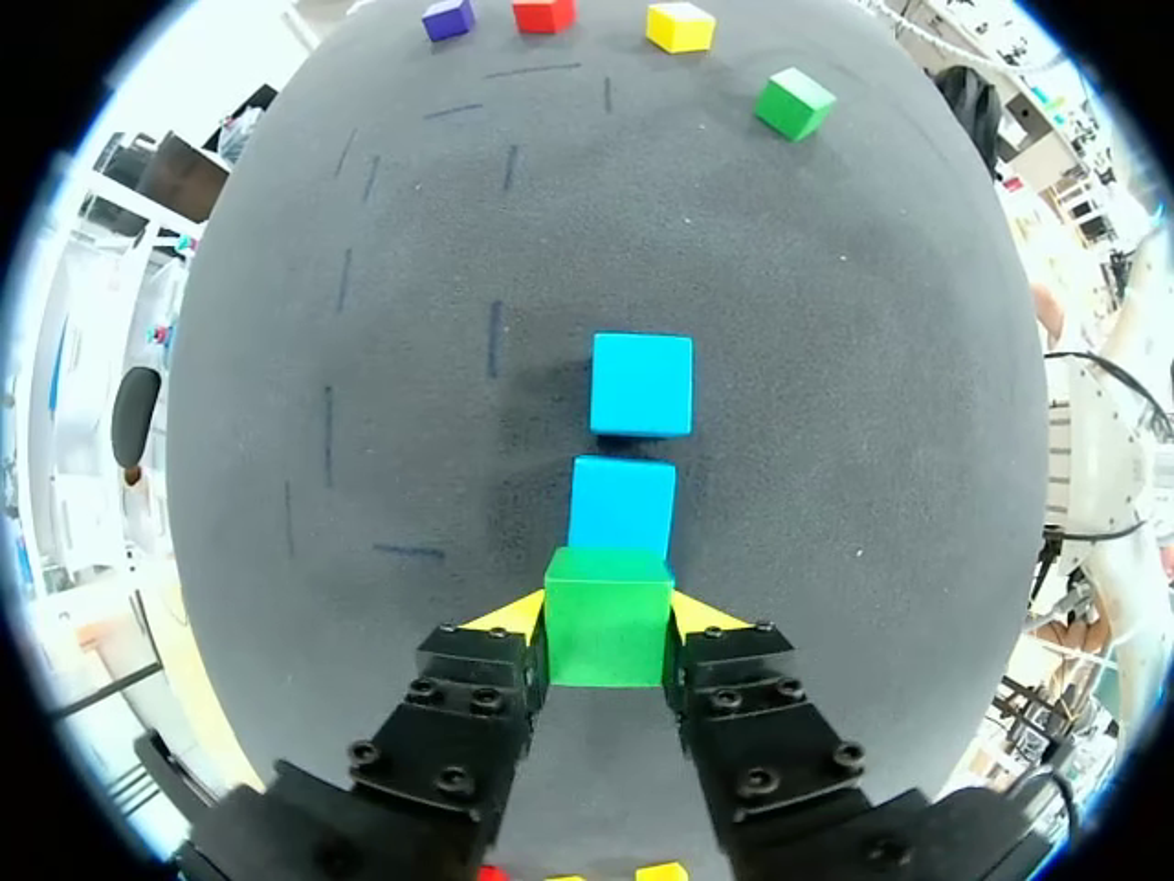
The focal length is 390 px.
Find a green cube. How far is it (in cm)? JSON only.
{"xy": [609, 595], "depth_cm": 8.6}
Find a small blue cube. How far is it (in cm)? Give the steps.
Position in the image: (642, 371)
Edges: (640, 436), (644, 335)
Apparent span = √((644 - 640)² + (436 - 335)²) = 101 px
Physical span ≈ 3.1 cm
Distance from the camera = focal length × physical span / apparent span = 390 × 3.1 / 101 = 12.0 cm
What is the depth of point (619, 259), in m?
0.142
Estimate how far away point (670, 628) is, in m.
0.090
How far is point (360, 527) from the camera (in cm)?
14.3
